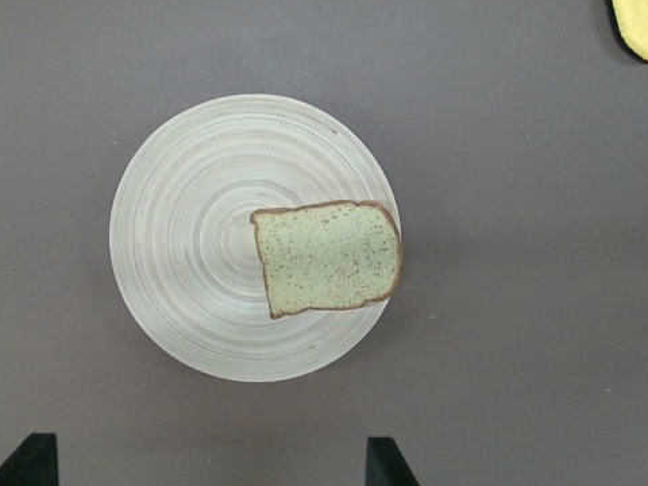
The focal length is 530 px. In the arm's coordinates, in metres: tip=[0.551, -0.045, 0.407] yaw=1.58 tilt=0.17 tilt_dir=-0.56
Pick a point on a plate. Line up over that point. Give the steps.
Plate: at (235, 155)
Spot straight below the gripper: (270, 225)
Error right in the picture ≈ -0.035 m
Error up in the picture ≈ 0.069 m
Picture right, in the arm's axes = (cos(yaw), sin(yaw)) = (cos(1.58), sin(1.58)) = (-0.009, 1.000)
Picture up, in the arm's axes = (-sin(yaw), cos(yaw)) = (-1.000, -0.009)
Move = error right * picture right + error up * picture up = -0.035 * (-0.009, 1.000) + 0.069 * (-1.000, -0.009) = (-0.069, -0.036) m
Goal = tip + move = (0.551, -0.045) + (-0.069, -0.036) = (0.482, -0.081) m
Distance to move = sqrt((-0.069)^2 + (-0.036)^2) = 0.078 m
Lined up before the move (within 0.02 m)? 0.078 >= 0.02, so no
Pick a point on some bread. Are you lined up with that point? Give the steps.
Bread: at (331, 255)
Spot straight below the gripper: (270, 225)
Error right in the picture ≈ 0.061 m
Error up in the picture ≈ -0.029 m
Picture right, in the arm's axes = (cos(yaw), sin(yaw)) = (cos(1.58), sin(1.58)) = (-0.009, 1.000)
Picture up, in the arm's axes = (-sin(yaw), cos(yaw)) = (-1.000, -0.009)
Move = error right * picture right + error up * picture up = 0.061 * (-0.009, 1.000) + (-0.029) * (-1.000, -0.009) = (0.028, 0.061) m
Goal = tip + move = (0.551, -0.045) + (0.028, 0.061) = (0.579, 0.016) m
Distance to move = sqrt(0.028^2 + 0.061^2) = 0.067 m
Lined up (within 0.02 m)? 0.067 >= 0.02, so no
